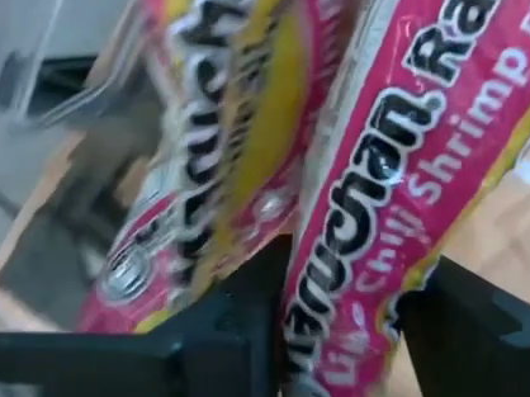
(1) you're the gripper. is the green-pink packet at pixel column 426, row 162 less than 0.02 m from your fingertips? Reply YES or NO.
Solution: NO.
